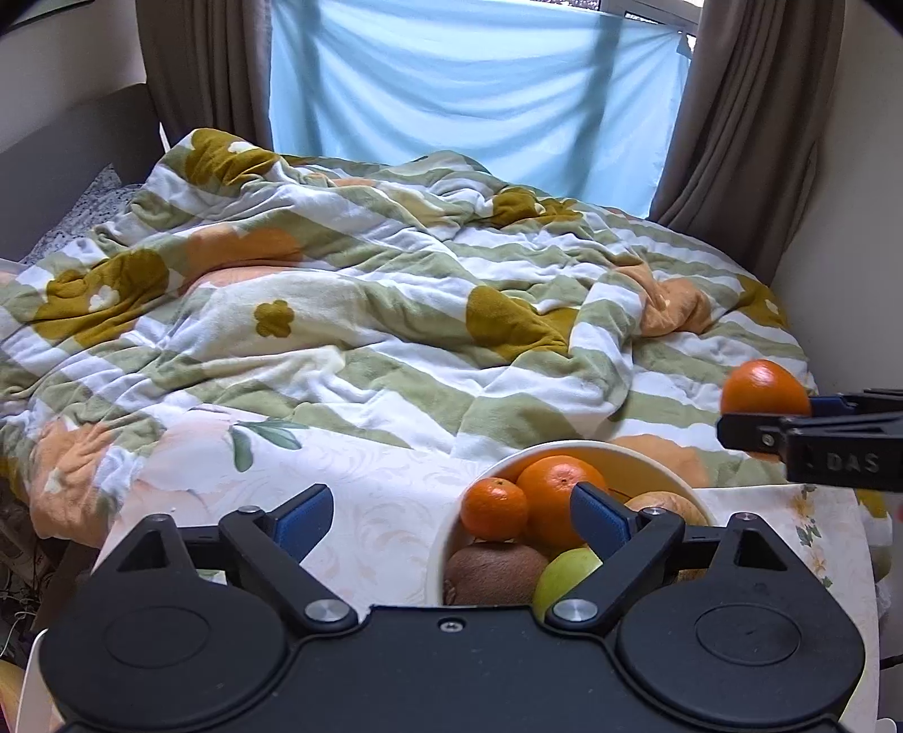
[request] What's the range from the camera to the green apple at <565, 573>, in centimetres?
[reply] around 17.2 cm
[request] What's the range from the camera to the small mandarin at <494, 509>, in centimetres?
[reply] around 21.2 cm
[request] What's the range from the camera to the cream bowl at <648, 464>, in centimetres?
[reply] around 26.0 cm
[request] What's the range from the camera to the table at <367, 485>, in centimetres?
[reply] around 27.4 cm
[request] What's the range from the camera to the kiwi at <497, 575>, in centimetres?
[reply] around 19.7 cm
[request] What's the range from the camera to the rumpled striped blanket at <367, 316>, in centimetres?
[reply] around 62.2 cm
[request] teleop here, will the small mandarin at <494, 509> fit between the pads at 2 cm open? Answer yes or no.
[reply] no
